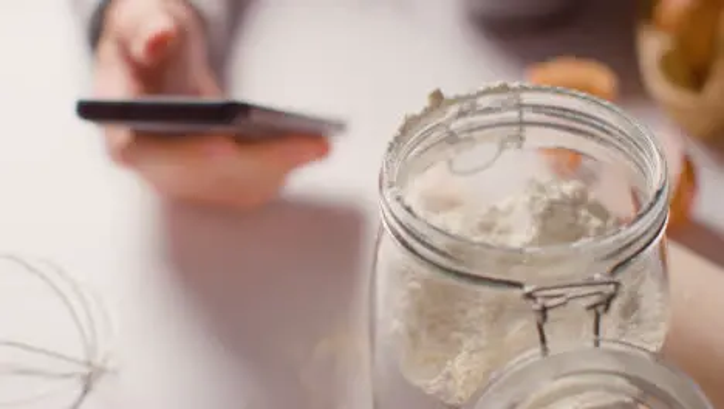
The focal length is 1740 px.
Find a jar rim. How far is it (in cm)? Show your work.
Position in the image: (546, 250)
Endpoints: (382, 163), (667, 188)
Apparent span = √((667 − 382)² + (188 − 163)²) = 286 px
Actual span ≈ 10.9 cm
Distance = focal length × actual span / apparent span = 1740 × 10.9 / 286 = 66.3 cm
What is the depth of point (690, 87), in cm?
87.9
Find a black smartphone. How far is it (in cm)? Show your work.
Position in the image: (203, 116)
Endpoints: (76, 110), (342, 126)
Apparent span = √((342 − 76)² + (126 − 110)²) = 266 px
Actual span ≈ 11.6 cm
Distance = focal length × actual span / apparent span = 1740 × 11.6 / 266 = 75.9 cm
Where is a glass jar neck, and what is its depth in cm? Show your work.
Position in the image: (526, 115)
Endpoints: (381, 180), (665, 177)
Apparent span = √((665 − 381)² + (180 − 177)²) = 284 px
Actual span ≈ 11.4 cm
Distance = focal length × actual span / apparent span = 1740 × 11.4 / 284 = 69.8 cm
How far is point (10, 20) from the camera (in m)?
1.019
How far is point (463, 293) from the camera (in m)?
0.681
